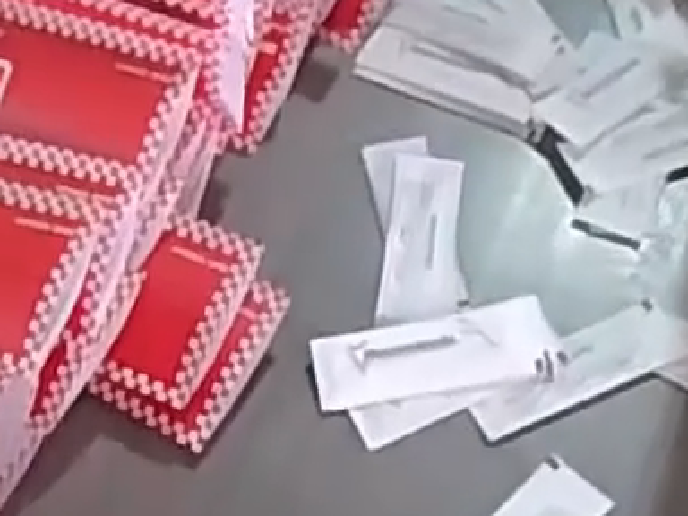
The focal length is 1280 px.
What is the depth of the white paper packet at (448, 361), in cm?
52.1
